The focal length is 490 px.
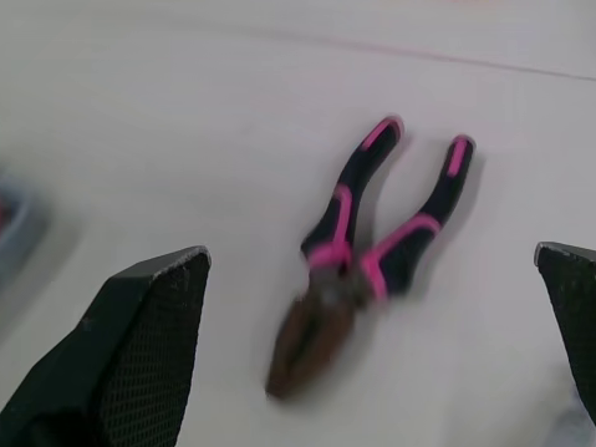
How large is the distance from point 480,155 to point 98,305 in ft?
0.720

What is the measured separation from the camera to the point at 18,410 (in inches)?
2.31

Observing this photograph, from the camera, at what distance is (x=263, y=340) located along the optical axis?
0.198 metres

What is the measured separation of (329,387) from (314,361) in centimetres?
1.3

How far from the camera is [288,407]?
17.9 cm

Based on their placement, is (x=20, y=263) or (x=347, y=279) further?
(x=20, y=263)

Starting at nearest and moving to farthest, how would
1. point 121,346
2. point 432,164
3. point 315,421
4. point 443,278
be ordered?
1. point 121,346
2. point 315,421
3. point 443,278
4. point 432,164

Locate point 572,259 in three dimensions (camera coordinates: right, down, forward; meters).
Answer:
(0.051, 0.007, 0.086)

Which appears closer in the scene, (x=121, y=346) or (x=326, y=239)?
(x=121, y=346)

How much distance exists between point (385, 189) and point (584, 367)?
0.161 meters

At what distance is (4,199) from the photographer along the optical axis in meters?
0.236

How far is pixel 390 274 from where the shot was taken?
0.629ft

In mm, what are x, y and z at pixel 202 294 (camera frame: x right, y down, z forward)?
(-20, 15, 103)

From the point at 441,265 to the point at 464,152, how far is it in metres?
0.057

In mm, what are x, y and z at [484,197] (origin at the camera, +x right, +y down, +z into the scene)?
(90, -13, 229)

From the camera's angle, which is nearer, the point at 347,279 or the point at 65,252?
the point at 347,279

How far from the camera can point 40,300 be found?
0.217 m

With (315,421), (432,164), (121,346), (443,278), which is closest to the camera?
(121,346)

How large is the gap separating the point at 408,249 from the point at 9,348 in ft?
0.545

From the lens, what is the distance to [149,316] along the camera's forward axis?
7.3cm

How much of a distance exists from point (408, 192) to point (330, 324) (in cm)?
8.6

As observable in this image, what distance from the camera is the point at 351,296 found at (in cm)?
19.0

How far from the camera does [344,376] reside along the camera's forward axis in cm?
18.5
